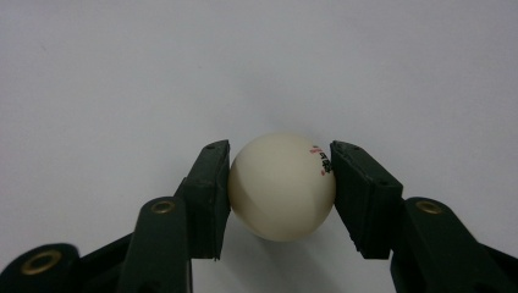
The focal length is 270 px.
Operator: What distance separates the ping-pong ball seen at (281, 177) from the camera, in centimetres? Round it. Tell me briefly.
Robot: The camera is separated from the ping-pong ball seen at (281, 177) by 8 centimetres.
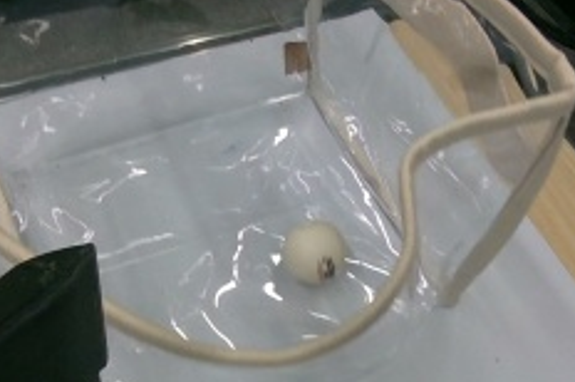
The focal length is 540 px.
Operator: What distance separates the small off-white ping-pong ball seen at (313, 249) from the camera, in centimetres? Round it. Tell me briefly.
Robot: The camera is separated from the small off-white ping-pong ball seen at (313, 249) by 35 centimetres.
